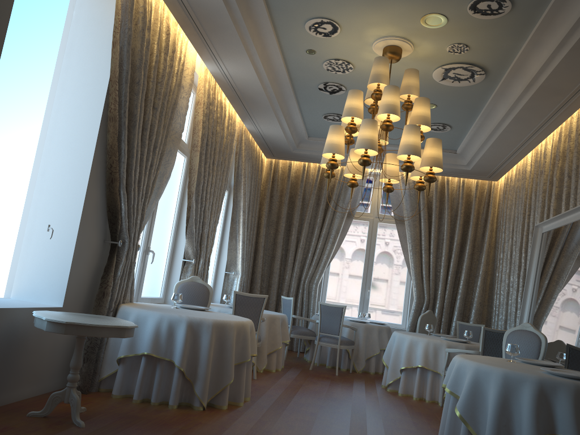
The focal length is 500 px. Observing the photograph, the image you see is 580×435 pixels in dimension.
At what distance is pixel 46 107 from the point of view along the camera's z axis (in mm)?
4956

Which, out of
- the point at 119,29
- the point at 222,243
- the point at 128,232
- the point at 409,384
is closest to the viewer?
the point at 119,29

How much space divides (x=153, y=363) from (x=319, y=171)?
7.03 meters

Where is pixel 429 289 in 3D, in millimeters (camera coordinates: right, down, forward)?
(2827, 1457, 10211)

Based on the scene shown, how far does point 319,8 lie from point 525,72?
2.69 meters

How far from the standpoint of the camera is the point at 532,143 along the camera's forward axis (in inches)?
315

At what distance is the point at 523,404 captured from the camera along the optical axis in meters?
3.86

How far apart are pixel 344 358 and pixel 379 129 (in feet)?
13.9

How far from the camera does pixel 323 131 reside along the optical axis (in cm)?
967

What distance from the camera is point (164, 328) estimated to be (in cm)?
472

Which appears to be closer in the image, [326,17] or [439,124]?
[326,17]

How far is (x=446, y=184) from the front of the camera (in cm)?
1065

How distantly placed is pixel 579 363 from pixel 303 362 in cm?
479

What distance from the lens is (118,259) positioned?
16.9 ft

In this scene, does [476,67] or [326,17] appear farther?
[476,67]

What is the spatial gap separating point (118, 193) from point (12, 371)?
1853 mm

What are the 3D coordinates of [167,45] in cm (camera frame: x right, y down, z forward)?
(-140, -198, 577)

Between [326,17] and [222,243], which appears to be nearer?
[326,17]

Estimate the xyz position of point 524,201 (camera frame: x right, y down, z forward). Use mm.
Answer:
(4109, -283, 8812)

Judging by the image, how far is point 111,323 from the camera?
3.89m

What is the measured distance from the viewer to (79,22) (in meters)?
5.07

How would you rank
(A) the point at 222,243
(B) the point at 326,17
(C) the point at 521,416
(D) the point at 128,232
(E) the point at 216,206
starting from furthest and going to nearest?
(A) the point at 222,243, (E) the point at 216,206, (B) the point at 326,17, (D) the point at 128,232, (C) the point at 521,416

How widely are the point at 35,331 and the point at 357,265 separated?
13911mm
